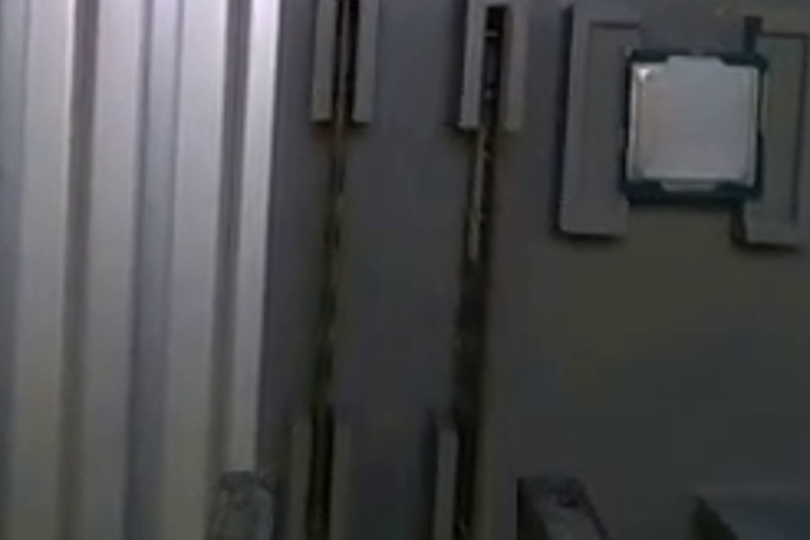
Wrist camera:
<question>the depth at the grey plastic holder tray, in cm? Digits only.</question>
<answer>34</answer>
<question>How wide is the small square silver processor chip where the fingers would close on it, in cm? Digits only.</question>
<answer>3</answer>
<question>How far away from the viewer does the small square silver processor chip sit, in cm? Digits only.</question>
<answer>32</answer>
